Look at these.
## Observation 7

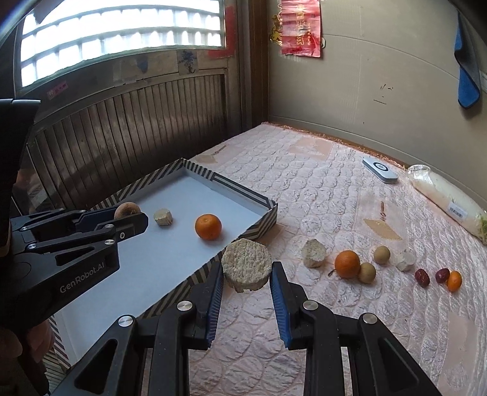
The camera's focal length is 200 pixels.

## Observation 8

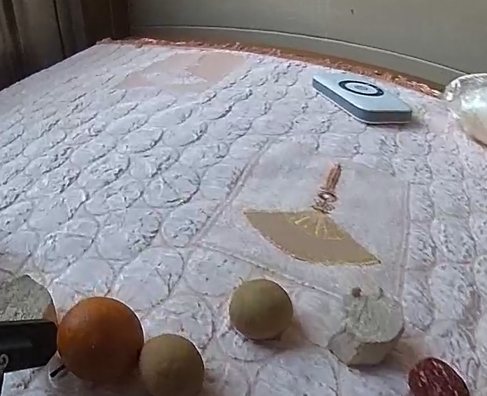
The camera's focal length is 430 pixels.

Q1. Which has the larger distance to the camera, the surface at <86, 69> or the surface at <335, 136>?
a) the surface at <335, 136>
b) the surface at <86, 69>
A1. b

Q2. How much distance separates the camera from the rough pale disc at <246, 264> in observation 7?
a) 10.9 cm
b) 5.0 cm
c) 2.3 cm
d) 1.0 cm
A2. a

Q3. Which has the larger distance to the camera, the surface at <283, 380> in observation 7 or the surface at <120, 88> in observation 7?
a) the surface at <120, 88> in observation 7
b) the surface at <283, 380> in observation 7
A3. a

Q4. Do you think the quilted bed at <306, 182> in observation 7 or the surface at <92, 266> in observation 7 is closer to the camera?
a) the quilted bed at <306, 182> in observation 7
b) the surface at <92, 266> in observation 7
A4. b

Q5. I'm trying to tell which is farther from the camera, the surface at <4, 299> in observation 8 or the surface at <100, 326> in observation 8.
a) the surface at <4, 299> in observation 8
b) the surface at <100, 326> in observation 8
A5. a

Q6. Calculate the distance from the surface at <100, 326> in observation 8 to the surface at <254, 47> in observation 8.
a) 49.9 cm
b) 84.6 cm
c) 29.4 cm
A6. a

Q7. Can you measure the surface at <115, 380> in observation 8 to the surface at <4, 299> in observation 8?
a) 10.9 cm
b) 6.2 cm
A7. b

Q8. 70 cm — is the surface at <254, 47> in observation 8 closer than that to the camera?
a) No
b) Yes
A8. b

